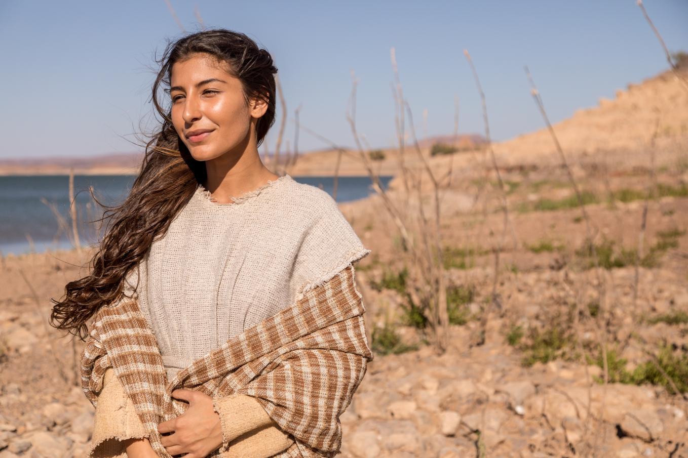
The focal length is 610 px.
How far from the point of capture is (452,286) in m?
4.46

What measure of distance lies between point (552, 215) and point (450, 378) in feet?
18.9

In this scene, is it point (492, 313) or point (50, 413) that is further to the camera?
point (492, 313)

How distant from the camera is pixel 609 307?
4105 millimetres

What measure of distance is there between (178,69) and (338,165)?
182 cm

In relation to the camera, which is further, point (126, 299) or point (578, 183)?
point (578, 183)

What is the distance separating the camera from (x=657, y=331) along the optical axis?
3.70 meters

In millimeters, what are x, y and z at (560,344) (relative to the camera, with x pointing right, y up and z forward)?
(1237, -660, 3471)

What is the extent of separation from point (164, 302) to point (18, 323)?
3.61m

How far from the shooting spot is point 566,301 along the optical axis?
4.09 meters

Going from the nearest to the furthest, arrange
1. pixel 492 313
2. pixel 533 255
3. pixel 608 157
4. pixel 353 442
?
1. pixel 353 442
2. pixel 492 313
3. pixel 533 255
4. pixel 608 157

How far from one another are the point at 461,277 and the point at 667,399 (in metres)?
2.32

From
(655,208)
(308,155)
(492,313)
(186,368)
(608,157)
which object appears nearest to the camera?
(186,368)

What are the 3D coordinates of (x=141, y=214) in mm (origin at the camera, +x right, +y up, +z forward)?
(-502, 35, 1508)

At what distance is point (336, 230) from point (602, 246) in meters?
4.78

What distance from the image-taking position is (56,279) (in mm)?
5965

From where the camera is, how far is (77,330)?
1582mm

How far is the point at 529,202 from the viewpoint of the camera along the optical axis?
11258 millimetres

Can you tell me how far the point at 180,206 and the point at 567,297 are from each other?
3.27 meters

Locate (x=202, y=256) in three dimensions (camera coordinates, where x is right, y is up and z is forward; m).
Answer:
(-0.33, -0.07, 1.44)

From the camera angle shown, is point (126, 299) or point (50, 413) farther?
point (50, 413)

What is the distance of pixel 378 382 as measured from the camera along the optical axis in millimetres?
3320

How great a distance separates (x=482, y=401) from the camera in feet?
9.93
